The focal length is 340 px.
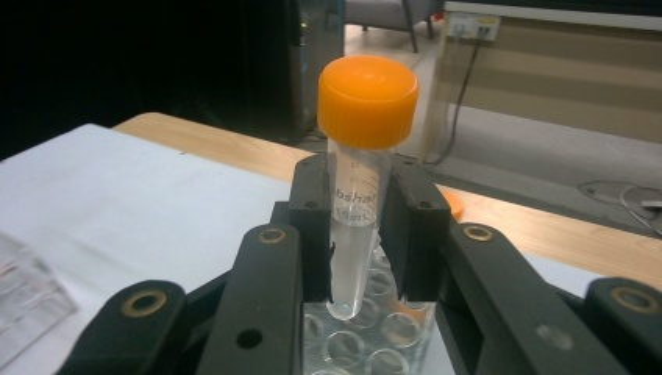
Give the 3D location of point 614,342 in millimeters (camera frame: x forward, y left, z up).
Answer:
(54, -46, -25)

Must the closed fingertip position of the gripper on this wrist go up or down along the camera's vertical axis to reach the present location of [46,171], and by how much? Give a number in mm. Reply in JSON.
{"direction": "up", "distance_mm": 27}

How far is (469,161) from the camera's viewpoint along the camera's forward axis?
1.68 meters

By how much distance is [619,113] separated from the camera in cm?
113.9

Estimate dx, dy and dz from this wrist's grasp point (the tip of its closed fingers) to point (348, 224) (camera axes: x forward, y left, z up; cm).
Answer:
(-2.1, 0.4, -0.3)

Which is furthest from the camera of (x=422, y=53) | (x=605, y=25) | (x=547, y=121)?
(x=422, y=53)

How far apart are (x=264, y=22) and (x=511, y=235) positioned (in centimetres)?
125.6

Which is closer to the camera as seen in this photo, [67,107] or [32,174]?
[32,174]

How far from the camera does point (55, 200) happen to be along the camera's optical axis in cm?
38.3

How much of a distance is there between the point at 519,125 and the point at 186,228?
6.901 feet

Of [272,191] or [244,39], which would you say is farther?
[244,39]

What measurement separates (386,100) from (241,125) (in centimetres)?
158.2

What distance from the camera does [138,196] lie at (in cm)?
39.0

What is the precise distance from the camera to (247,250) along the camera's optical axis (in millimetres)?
68

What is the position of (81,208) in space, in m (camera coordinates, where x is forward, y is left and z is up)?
(0.372, 0.274, -0.024)

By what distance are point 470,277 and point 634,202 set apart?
6.167 ft

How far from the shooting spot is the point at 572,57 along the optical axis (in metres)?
1.13

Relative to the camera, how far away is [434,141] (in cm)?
162.1

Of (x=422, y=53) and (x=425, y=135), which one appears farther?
(x=422, y=53)

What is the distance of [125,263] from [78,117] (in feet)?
3.45

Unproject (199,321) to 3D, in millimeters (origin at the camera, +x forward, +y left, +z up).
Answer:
(65, 25, -26)

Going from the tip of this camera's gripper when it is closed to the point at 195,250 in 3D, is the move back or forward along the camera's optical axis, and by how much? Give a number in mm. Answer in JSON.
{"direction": "forward", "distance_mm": 212}

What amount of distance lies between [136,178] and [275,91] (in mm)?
1135

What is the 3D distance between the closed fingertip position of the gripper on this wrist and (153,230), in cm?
30.3

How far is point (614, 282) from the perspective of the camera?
0.06 m

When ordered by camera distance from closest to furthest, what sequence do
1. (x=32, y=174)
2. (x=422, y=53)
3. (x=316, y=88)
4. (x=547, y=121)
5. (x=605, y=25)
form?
(x=32, y=174) < (x=605, y=25) < (x=547, y=121) < (x=316, y=88) < (x=422, y=53)

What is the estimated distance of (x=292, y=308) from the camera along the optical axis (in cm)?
5.4
